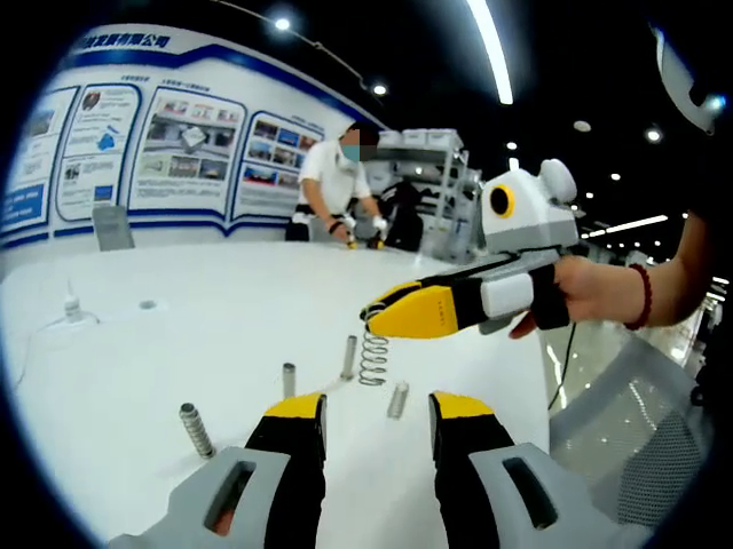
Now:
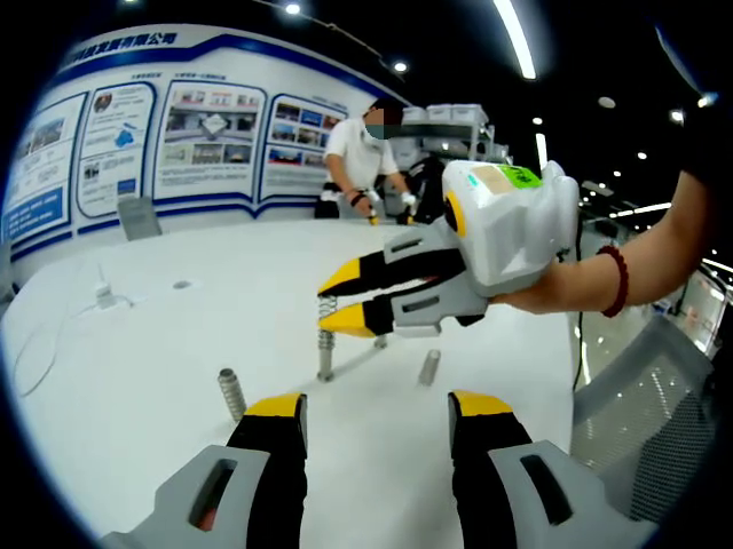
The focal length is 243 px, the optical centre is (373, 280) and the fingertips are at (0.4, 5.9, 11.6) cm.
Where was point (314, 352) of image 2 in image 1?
[276, 385]
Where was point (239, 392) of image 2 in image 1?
[202, 427]
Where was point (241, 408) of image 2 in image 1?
[204, 443]
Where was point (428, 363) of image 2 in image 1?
[397, 396]
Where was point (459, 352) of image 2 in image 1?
[429, 383]
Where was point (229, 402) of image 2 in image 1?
[193, 436]
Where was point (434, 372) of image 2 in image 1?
[403, 405]
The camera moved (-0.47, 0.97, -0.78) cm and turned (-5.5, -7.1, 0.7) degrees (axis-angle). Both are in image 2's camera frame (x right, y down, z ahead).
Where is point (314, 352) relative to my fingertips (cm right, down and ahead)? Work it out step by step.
Match in image 1: (276, 385)
Lens distortion: too large to triangulate
Depth by eye: about 27.0 cm
Right of the camera: about -6.9 cm
Down from the camera: about 8.5 cm
Offset = (right, down, depth) - fingertips = (-6.9, 8.5, 27.0) - (0.4, 5.9, 11.6) = (-7.3, 2.6, 15.4) cm
Between the fingers? no
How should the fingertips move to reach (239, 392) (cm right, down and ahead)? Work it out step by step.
Match in image 1: (202, 427)
Lens distortion: too large to triangulate
Depth by eye: about 15.1 cm
Right of the camera: about -10.2 cm
Down from the camera: about 8.6 cm
Offset = (right, down, depth) - fingertips = (-10.2, 8.6, 15.1) - (0.4, 5.9, 11.6) = (-10.6, 2.7, 3.5) cm
Between the fingers? no
